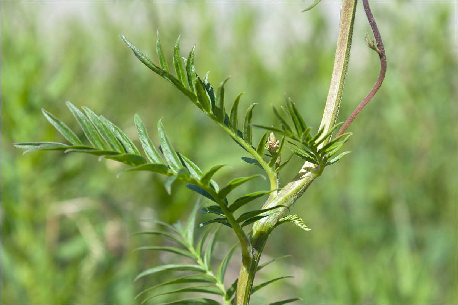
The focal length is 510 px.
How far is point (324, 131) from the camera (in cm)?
15.7
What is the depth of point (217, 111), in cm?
15.9
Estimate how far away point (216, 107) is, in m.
0.158
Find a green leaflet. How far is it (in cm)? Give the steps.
Pixel: (183, 281)
Edges: (137, 294), (213, 277)
Span in the image = √((213 - 137)² + (294 - 277)²) = 78 px
Real span ≈ 2.9 cm
Depth = focal length · real span / span in the image = 510 · 2.9 / 78 = 19.0 cm
